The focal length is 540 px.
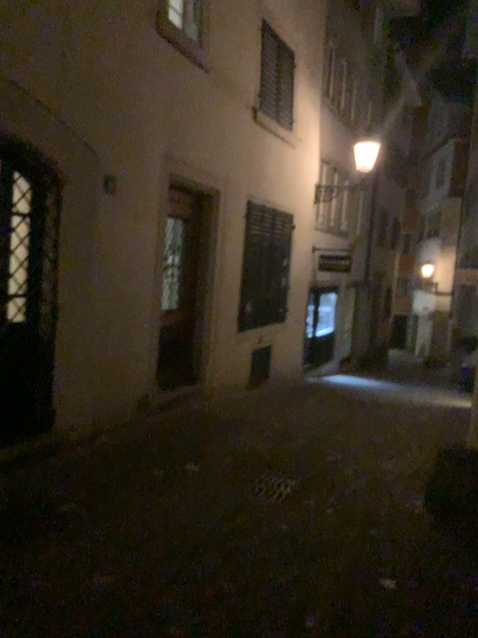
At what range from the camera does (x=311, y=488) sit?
4504mm

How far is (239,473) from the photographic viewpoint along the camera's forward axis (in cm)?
475

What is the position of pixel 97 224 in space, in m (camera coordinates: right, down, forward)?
(-1.28, -0.79, 4.86)

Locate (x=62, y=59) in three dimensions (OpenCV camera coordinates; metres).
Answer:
(-1.36, -1.95, 4.16)

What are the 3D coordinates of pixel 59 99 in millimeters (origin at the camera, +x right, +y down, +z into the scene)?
(-1404, -1670, 4230)

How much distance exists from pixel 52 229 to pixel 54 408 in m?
1.56

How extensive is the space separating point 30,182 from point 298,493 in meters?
3.32

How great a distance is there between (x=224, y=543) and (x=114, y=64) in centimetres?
397

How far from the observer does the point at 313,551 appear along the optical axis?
3355 mm

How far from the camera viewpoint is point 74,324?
4770 millimetres

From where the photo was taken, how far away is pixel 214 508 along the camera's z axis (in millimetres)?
3924

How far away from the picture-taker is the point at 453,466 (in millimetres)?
3967

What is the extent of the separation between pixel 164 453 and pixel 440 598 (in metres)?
2.67

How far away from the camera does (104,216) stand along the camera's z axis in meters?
4.92

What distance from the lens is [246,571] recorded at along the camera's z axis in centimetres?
307

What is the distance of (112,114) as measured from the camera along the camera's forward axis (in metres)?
4.78
